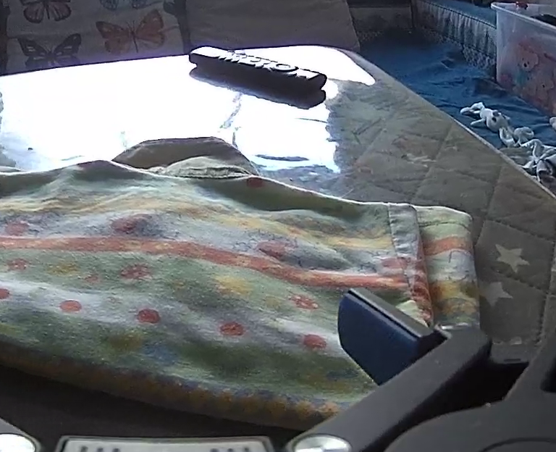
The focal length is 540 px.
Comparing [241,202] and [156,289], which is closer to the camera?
[156,289]

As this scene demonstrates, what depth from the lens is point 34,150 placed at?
40.3cm

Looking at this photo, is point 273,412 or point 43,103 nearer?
point 273,412

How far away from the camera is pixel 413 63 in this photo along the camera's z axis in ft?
5.583

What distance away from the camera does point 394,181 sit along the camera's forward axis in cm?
38.2

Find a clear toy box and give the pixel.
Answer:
(555, 59)

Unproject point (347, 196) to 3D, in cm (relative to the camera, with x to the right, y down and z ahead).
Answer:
(4.7, -1.9, 36.1)

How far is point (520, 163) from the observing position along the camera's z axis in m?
1.082

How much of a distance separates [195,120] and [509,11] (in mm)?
1261

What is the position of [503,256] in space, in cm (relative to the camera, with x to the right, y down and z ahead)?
(13.8, 2.1, 30.7)

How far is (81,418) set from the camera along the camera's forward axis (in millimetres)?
199

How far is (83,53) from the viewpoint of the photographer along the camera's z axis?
1610mm

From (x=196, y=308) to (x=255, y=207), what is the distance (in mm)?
100

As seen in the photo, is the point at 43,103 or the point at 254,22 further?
the point at 254,22

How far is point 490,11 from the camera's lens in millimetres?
1623

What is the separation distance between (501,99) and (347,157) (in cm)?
119.1

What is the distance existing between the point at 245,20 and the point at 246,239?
1643 mm

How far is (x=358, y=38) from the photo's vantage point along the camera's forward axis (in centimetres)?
192.1
